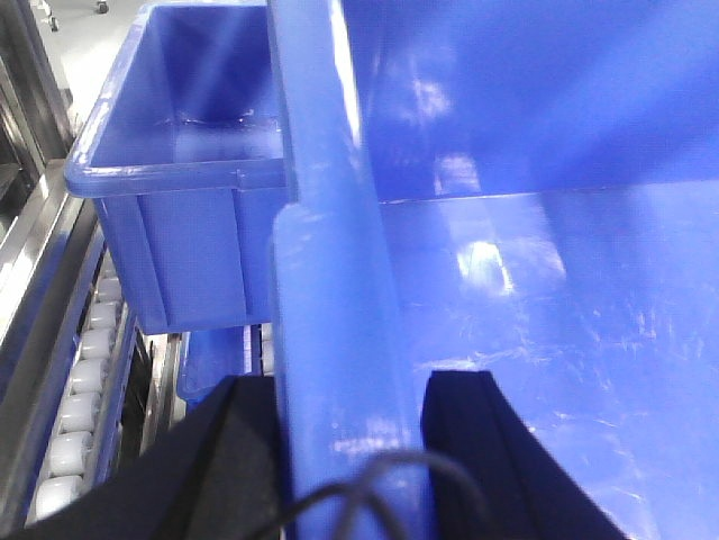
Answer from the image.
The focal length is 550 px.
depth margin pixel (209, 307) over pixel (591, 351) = 18.0 centimetres.
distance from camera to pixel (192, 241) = 41.9 centimetres.
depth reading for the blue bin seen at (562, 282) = 31.1 centimetres.
